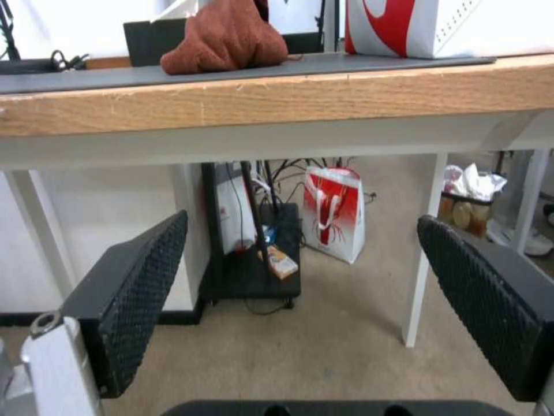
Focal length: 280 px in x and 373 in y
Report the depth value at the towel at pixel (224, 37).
25.9 centimeters
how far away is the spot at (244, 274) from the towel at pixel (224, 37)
104.3 centimeters
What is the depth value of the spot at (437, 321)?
108.5 centimeters
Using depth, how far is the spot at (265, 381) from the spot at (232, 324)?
25.8 centimeters
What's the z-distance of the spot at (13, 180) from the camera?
91.0 centimeters
